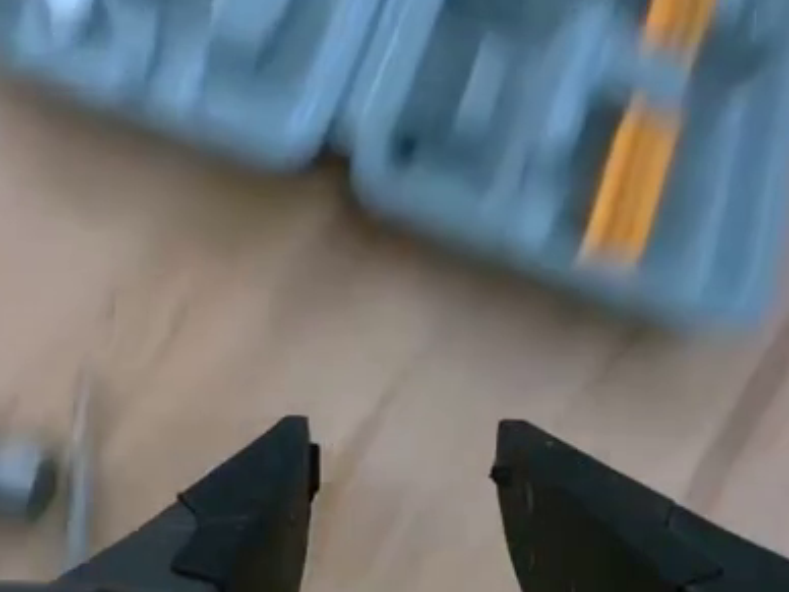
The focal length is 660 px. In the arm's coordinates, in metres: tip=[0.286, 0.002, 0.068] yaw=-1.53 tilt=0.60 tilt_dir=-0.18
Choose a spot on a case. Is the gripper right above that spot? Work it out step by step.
Case: pixel (375, 84)
Spot straight below the gripper: (338, 468)
Offset right in the picture: about 0.008 m
Offset up in the picture: about 0.106 m
Picture right, in the arm's axes = (cos(yaw), sin(yaw)) = (cos(-1.53), sin(-1.53)) = (0.041, -0.999)
Picture up, in the arm's axes = (-sin(yaw), cos(yaw)) = (0.999, 0.041)
Move = offset right * picture right + offset up * picture up = 0.008 * (0.041, -0.999) + 0.106 * (0.999, 0.041) = (0.106, -0.004) m
New position = tip + move = (0.286, 0.002) + (0.106, -0.004) = (0.392, -0.002) m
Distance to move = sqrt(0.106^2 + (-0.004)^2) = 0.106 m
Lined up (within 0.02 m)? 0.106 >= 0.02, so no
